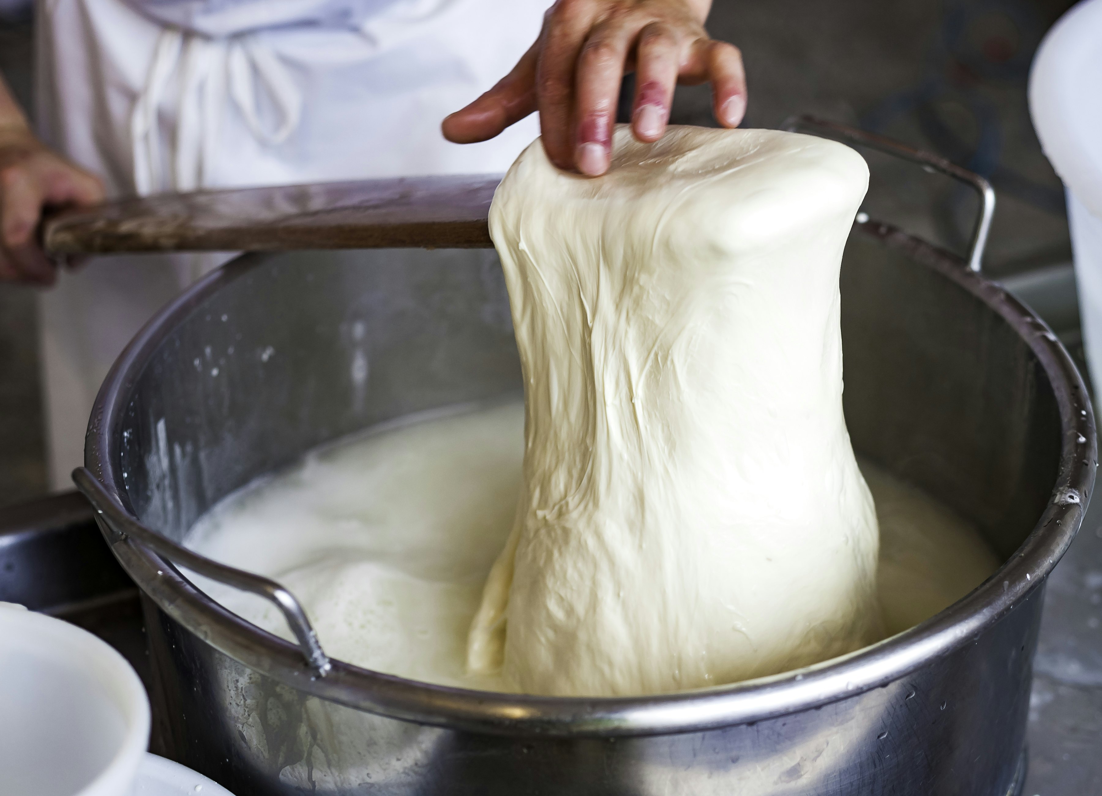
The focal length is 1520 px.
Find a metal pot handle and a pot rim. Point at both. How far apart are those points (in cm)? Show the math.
Metal pot handle: at (205, 567), depth ≈ 70.2 cm
Pot rim: at (648, 707), depth ≈ 68.3 cm
Offset across the image ≈ 21.2 cm
Depth offset = 70.2 − 68.3 = 1.9 cm
Total distance = √(offset across the image² + depth offset²) = √(21.2² + 1.9²) = 21.3 cm
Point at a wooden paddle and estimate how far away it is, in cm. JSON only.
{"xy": [286, 217], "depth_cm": 97.9}
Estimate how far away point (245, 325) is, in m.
1.11
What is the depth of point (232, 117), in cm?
117.5
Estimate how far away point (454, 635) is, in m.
1.01
